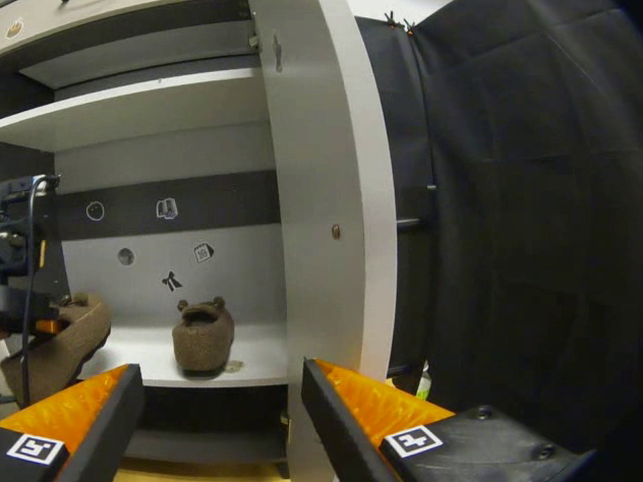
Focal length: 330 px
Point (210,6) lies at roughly 0.341 meters from the camera.
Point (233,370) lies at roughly 0.437 meters from the camera.
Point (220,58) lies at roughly 0.584 meters from the camera.
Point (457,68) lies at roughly 0.954 meters from the camera.
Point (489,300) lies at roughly 1.002 meters from the camera.
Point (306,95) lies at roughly 0.183 meters from the camera.
